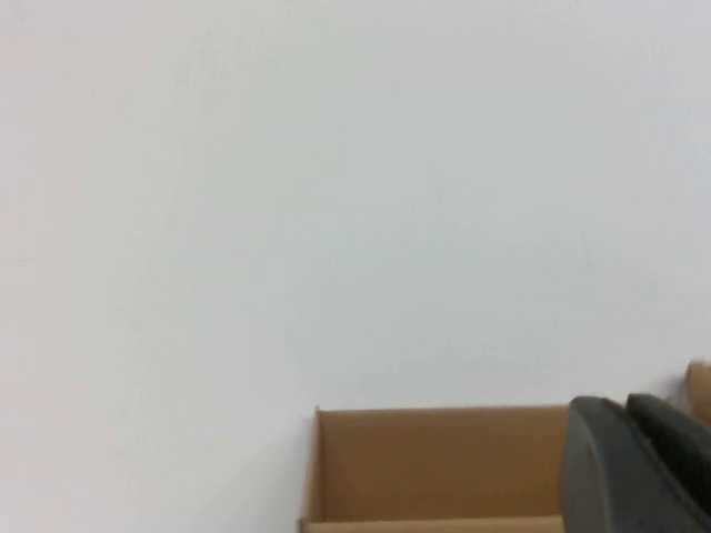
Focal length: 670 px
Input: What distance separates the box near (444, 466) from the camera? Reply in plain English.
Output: Along the camera's viewing axis, the box near (444, 466) is 60.3cm out.
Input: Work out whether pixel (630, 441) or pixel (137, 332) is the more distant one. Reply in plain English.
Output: Between pixel (630, 441) and pixel (137, 332), the more distant from the lens is pixel (137, 332).
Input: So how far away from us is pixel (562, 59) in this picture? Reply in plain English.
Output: Looking through the camera, pixel (562, 59) is about 58.1cm away.
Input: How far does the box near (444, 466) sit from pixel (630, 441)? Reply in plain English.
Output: The box near (444, 466) lies at a distance from pixel (630, 441) of about 53.3cm.
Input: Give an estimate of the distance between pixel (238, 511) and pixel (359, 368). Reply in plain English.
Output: The Euclidean distance from pixel (238, 511) to pixel (359, 368) measures 17.2cm.
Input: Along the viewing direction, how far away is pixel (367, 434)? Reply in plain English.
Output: The camera's distance to pixel (367, 434) comes out to 60.3cm.
